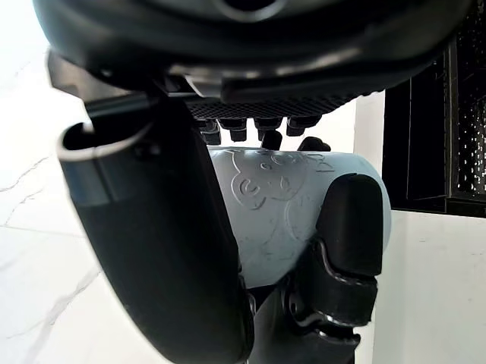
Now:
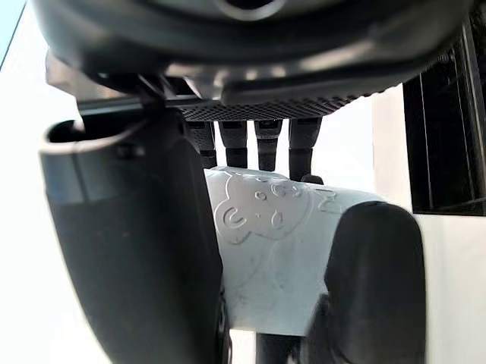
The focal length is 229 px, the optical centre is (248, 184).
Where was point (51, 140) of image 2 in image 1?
on the gripper
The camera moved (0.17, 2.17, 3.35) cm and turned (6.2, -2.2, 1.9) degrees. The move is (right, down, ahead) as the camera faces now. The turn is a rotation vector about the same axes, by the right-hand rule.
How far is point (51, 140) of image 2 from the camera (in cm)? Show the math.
Same point in image 1: it moves with the camera, so can't triangulate
Depth ~ 4.5 cm
